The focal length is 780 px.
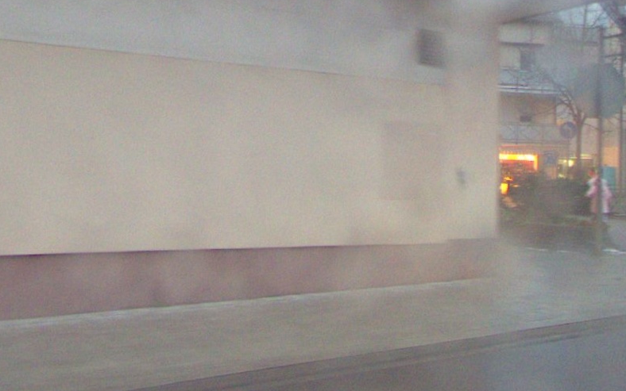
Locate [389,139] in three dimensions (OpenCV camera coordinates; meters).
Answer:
(0.89, -0.64, 9.42)

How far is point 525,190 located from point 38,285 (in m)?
10.9

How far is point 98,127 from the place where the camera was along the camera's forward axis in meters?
7.20

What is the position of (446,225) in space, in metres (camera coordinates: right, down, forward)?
(1.65, 0.35, 10.06)

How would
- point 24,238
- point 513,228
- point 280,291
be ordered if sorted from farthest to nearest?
1. point 513,228
2. point 280,291
3. point 24,238

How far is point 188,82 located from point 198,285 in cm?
199

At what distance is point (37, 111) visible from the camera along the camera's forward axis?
270 inches

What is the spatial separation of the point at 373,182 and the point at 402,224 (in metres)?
0.66

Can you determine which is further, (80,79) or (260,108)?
(260,108)

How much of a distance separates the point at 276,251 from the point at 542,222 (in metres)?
7.62

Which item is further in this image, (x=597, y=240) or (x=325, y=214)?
(x=597, y=240)

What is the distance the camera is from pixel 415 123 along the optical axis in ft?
31.6

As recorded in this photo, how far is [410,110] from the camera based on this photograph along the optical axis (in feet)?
31.5

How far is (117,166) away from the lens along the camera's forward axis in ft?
24.1

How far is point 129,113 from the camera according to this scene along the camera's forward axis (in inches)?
291

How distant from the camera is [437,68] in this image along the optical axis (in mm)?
9877

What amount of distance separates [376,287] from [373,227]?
0.69 metres

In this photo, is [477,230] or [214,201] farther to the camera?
[477,230]

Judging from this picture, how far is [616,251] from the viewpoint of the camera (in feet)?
42.0

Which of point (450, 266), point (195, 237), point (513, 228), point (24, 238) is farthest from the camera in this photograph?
point (513, 228)

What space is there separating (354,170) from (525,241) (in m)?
6.15

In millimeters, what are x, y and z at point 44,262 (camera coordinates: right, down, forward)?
(-2450, 584, 6966)

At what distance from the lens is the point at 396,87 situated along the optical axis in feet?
31.0
